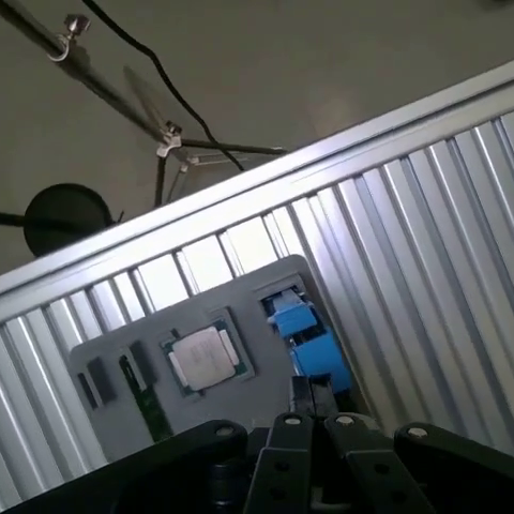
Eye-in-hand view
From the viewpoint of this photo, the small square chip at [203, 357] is 13 inches away.
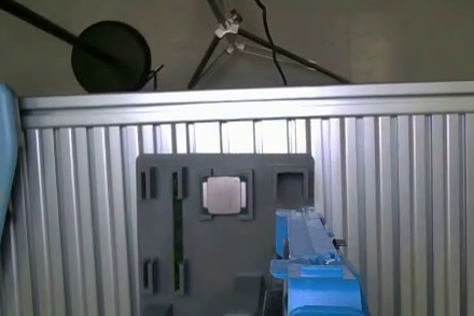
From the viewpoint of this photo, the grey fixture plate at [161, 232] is 19 inches away.
